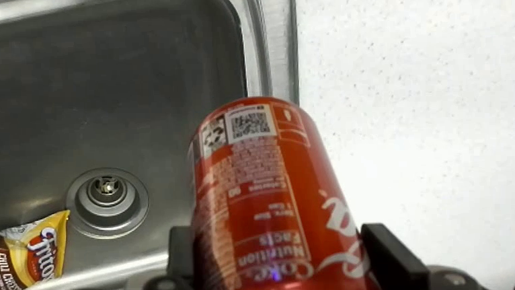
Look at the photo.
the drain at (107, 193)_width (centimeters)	10.6
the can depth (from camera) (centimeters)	12.8
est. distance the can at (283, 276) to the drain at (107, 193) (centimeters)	53.3
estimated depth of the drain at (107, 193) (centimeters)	64.4
